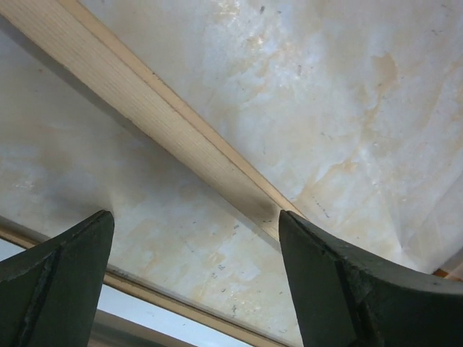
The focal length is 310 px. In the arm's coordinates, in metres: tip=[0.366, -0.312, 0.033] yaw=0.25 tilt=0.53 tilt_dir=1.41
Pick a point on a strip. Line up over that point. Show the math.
Strip: at (56, 22)
Spot straight below the gripper: (188, 201)
Offset right in the picture ~ -0.049 m
Offset up in the picture ~ 0.082 m
Picture right, in the arm's axes = (cos(yaw), sin(yaw)) = (cos(0.25), sin(0.25)) = (0.969, 0.247)
Picture up, in the arm's axes = (-sin(yaw), cos(yaw)) = (-0.247, 0.969)
Move = offset right * picture right + offset up * picture up = -0.049 * (0.969, 0.247) + 0.082 * (-0.247, 0.969) = (-0.068, 0.067) m
New position = tip + move = (0.366, -0.312) + (-0.068, 0.067) = (0.298, -0.245) m
Distance to move = sqrt((-0.068)**2 + 0.067**2) = 0.095 m
Lined up before moving (within 0.02 m)? 0.095 >= 0.02, so no
